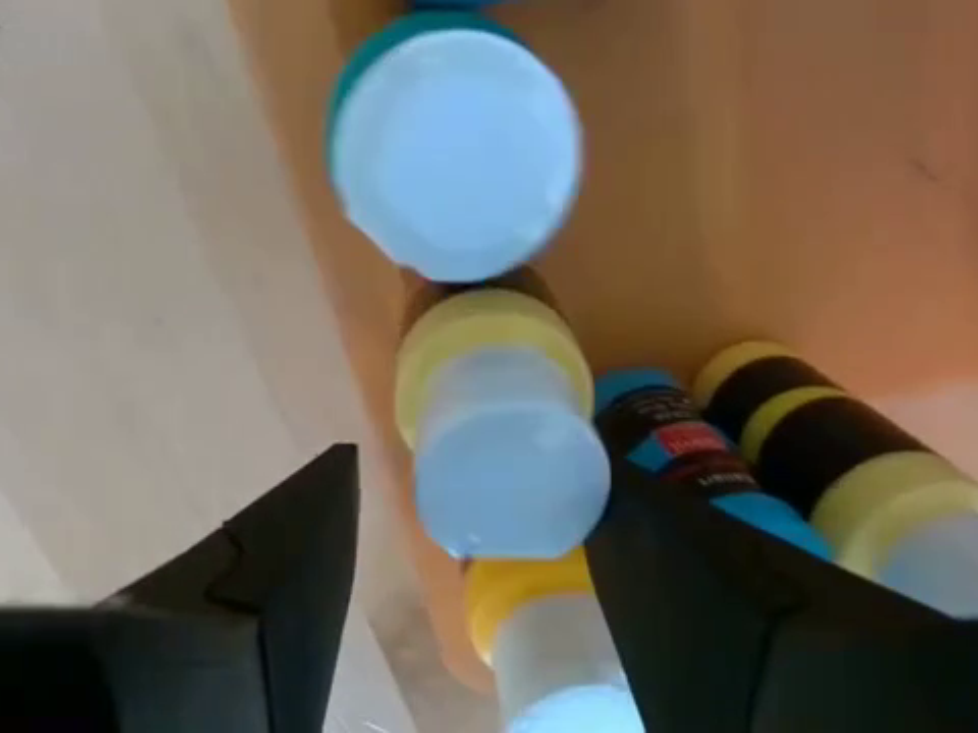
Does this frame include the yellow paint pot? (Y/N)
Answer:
Y
